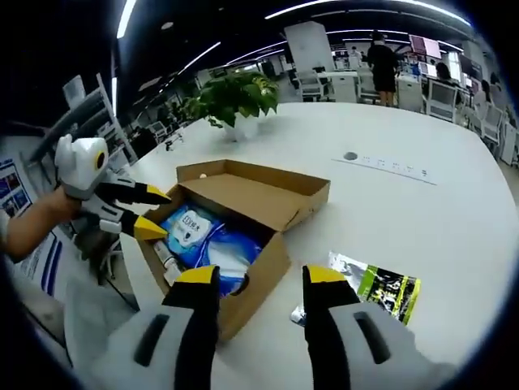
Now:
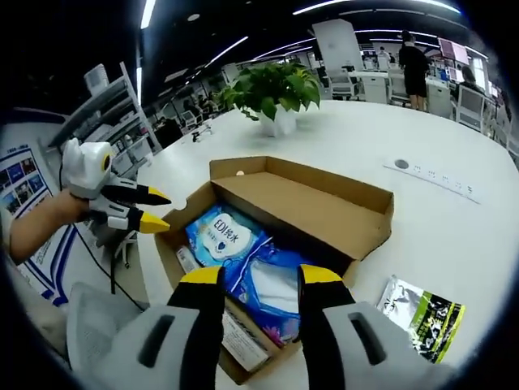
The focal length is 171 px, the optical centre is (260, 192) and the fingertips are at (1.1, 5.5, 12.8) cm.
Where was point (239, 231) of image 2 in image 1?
[201, 223]
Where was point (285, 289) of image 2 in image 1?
[235, 263]
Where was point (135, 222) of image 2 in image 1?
[129, 227]
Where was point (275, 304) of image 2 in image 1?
[226, 274]
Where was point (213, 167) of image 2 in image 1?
[179, 172]
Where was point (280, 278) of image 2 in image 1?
[231, 254]
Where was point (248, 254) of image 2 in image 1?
[206, 238]
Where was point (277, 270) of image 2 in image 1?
[227, 247]
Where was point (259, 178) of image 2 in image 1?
[220, 179]
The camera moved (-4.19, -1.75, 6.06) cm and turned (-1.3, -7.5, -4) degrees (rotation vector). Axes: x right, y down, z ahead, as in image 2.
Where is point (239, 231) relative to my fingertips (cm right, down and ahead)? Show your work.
Match in image 1: (201, 223)
Lens distortion: too large to triangulate
Depth by eye ≈ 26.6 cm
Right of the camera ≈ -3.3 cm
Down from the camera ≈ 6.3 cm
From the fingertips = (right, down, depth) - fingertips = (-3.3, 6.3, 26.6) - (1.1, 5.5, 12.8) = (-4.4, 0.8, 13.8) cm
Between the fingers? no
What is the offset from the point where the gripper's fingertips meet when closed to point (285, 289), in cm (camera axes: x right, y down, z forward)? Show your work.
Match in image 1: (235, 263)
Lens distortion: too large to triangulate
Depth by eye ≈ 17.2 cm
Right of the camera ≈ 2.9 cm
Down from the camera ≈ 11.2 cm
From the fingertips = (right, down, depth) - fingertips = (2.9, 11.2, 17.2) - (1.1, 5.5, 12.8) = (1.8, 5.7, 4.4) cm
Between the fingers? no
